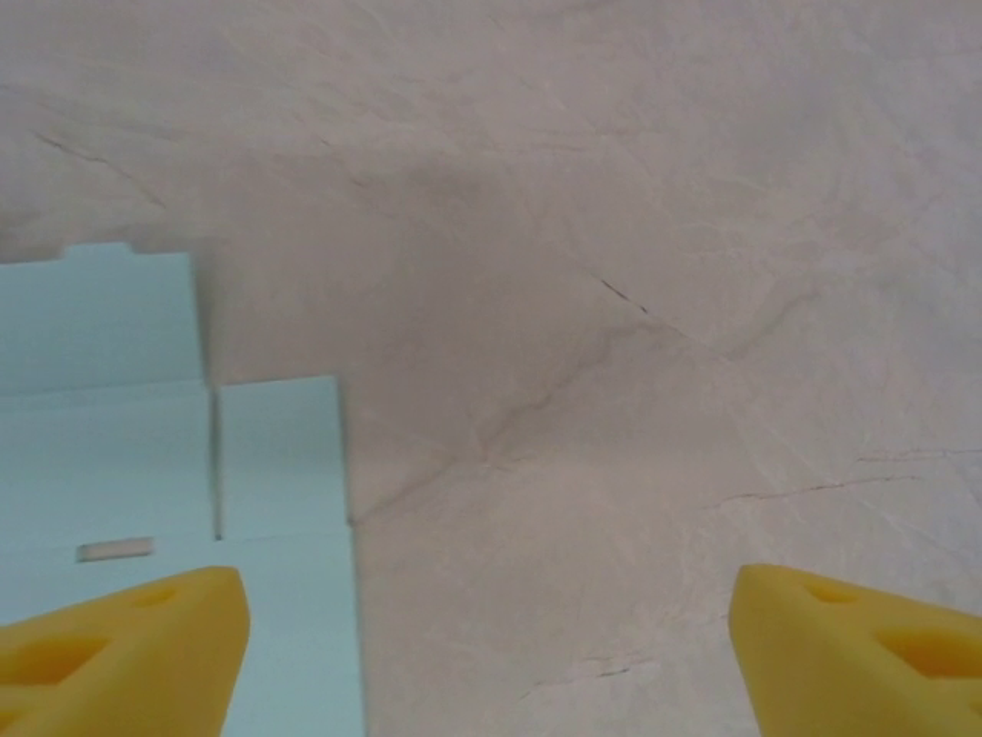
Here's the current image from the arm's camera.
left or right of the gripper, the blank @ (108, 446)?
left
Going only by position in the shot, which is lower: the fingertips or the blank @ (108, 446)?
the fingertips
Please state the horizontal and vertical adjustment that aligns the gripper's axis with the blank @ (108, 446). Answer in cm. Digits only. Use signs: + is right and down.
-11.0, 2.4
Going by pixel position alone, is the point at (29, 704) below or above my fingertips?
below
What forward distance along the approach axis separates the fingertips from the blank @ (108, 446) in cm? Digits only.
8.0
